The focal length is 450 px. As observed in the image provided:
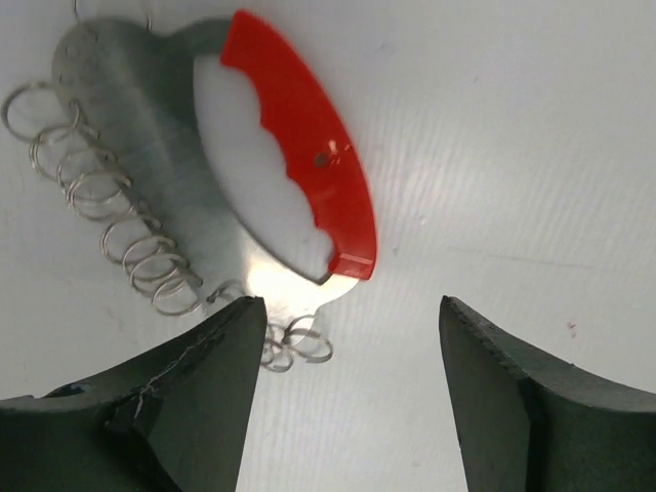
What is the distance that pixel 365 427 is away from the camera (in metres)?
0.253

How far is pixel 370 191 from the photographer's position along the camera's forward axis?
199mm

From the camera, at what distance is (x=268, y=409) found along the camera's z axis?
24.2 cm

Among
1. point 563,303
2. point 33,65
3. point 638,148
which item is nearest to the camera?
point 33,65

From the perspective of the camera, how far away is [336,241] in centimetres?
20.6

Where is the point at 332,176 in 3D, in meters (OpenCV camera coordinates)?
(0.002, -0.030, 0.193)

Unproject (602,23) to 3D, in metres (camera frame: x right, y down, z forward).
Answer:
(0.114, -0.093, 0.177)

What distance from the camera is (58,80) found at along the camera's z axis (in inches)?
6.82

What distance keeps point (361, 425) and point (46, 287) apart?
17.4 cm

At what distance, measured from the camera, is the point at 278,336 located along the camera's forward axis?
22.5 cm

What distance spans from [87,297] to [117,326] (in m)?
0.019

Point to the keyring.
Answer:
(309,154)

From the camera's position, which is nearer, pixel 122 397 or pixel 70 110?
pixel 122 397

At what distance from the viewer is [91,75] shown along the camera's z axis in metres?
0.173

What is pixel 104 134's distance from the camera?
0.182 meters

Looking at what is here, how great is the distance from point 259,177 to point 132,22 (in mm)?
73

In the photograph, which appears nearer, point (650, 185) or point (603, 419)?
point (603, 419)

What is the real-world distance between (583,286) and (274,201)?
167 mm
